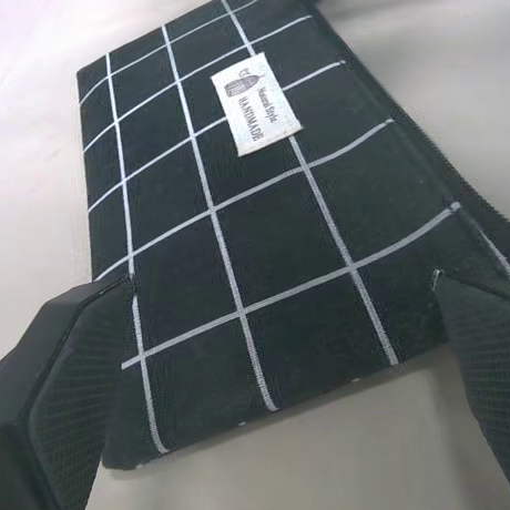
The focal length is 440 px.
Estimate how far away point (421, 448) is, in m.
0.101
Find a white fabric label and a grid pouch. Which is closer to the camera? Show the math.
White fabric label: at (256, 104), depth ≈ 16.5 cm
Grid pouch: at (258, 243), depth ≈ 13.4 cm
Depths: 13.4 < 16.5
Answer: grid pouch
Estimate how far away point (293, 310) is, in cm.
11.9
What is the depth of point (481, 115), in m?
0.142
